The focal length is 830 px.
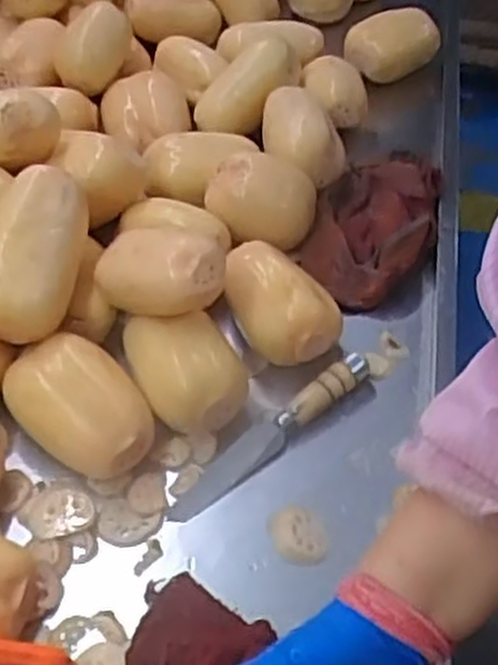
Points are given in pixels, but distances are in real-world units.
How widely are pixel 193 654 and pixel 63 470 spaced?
182mm

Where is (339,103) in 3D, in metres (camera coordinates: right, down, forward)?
(0.097, -0.246, 0.878)

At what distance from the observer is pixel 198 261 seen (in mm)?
637

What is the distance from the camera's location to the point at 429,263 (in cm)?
78.4

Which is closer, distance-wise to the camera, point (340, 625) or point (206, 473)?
point (340, 625)

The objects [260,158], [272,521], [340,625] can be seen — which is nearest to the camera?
[340,625]

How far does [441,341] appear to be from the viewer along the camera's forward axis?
0.730 m

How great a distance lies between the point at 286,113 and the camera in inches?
32.44

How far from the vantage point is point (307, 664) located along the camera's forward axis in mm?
431

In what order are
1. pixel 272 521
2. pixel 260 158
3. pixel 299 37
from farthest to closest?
pixel 299 37 > pixel 260 158 > pixel 272 521

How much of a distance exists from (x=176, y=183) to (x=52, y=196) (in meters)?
0.164

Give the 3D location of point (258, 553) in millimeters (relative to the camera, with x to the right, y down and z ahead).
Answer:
(7, 165, 634)

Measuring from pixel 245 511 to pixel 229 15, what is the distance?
0.625 meters

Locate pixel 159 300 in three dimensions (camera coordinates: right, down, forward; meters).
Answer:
(-0.069, -0.025, 0.651)

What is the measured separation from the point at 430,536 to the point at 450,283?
343mm

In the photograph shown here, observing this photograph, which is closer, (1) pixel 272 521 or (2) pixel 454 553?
(2) pixel 454 553

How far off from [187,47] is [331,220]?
0.278 meters

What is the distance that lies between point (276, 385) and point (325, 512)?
13.5cm

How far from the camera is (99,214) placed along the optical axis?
0.752m

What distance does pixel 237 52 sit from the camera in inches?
35.02

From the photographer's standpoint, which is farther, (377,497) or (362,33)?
(362,33)

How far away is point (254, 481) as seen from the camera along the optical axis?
0.662m

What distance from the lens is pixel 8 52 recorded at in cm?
86.5
